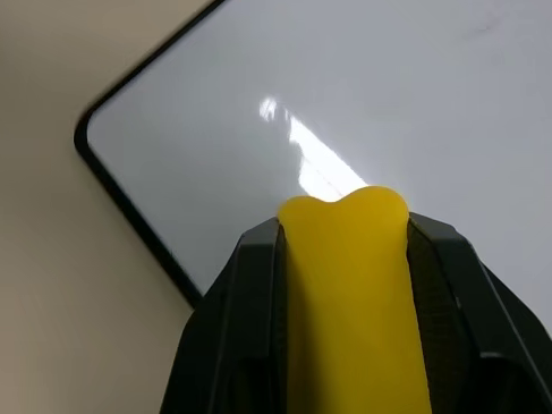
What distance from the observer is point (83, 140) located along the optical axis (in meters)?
0.164

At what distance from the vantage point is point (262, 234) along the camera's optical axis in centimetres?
8.9

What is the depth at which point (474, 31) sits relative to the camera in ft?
0.463

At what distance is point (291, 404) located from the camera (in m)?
0.083

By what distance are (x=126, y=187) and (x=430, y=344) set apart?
4.55 inches

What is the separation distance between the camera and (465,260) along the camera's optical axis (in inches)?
2.90

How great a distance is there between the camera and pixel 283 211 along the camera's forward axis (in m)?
0.097

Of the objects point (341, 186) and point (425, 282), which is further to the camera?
point (341, 186)

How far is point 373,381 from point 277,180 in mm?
77

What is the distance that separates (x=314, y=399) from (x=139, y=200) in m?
0.097

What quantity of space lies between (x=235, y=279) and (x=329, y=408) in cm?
3.0

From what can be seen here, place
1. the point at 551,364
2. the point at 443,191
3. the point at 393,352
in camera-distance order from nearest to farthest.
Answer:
the point at 551,364 → the point at 393,352 → the point at 443,191

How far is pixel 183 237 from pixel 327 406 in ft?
0.268

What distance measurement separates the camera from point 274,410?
0.212ft

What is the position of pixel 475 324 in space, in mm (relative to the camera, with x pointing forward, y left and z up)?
(63, -29, -17)

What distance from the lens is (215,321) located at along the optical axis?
6.8cm

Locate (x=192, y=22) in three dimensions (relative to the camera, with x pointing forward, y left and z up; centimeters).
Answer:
(16.5, 3.1, 6.9)

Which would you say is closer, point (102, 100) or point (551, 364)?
point (551, 364)

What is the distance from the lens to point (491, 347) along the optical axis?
60 mm

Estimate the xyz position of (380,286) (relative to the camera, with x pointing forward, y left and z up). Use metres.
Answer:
(0.088, -0.021, -0.016)

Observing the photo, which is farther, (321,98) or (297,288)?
(321,98)

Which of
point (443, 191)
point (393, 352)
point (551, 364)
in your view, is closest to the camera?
point (551, 364)
